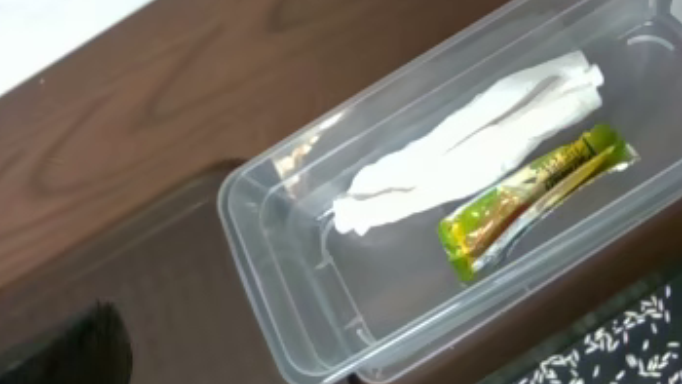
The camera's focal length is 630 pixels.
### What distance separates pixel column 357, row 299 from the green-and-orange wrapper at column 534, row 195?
I'd say 13.7 cm.

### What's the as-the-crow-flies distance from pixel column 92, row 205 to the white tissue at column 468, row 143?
It's about 30.8 cm.

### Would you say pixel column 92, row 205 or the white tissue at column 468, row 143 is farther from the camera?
Pixel column 92, row 205 is the more distant one.

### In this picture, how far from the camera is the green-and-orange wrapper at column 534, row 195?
That's 38.8 cm.

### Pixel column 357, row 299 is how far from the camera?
About 43.3 cm.

